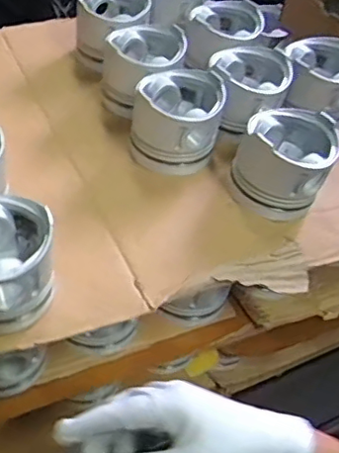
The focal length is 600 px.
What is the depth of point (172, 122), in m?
0.682
